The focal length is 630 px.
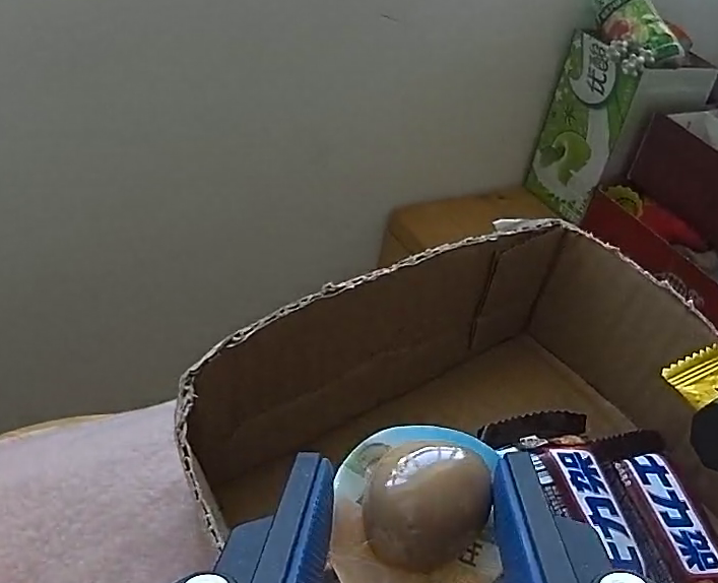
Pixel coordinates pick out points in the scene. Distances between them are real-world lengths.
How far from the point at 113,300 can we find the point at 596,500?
57.0cm

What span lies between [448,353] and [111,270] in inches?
18.56

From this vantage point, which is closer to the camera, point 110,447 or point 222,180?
point 110,447

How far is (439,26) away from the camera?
0.616 meters

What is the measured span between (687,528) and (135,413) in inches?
8.12

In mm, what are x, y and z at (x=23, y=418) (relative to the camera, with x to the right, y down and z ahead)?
(-407, 149, 667)

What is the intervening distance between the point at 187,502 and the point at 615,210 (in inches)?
25.27

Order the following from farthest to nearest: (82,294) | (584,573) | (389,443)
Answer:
(82,294), (389,443), (584,573)

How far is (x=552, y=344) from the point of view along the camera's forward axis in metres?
0.257

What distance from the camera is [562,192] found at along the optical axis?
0.796m

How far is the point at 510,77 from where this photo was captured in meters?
0.709

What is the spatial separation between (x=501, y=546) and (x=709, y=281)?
0.626 metres

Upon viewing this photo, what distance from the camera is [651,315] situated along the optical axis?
0.215 meters

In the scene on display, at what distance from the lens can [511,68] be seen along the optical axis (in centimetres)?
70.1

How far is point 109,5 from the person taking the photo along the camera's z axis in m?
0.443

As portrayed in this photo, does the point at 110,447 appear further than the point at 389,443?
Yes

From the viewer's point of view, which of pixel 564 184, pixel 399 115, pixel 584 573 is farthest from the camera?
pixel 564 184

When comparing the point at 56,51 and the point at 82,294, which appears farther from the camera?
the point at 82,294

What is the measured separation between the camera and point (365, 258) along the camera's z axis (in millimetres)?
798

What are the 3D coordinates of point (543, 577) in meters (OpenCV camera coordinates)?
(0.025, 0.040, 0.078)

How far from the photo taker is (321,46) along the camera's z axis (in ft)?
1.866

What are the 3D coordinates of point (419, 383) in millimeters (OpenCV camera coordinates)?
(24, 36, 241)

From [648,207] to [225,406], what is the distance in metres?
0.670
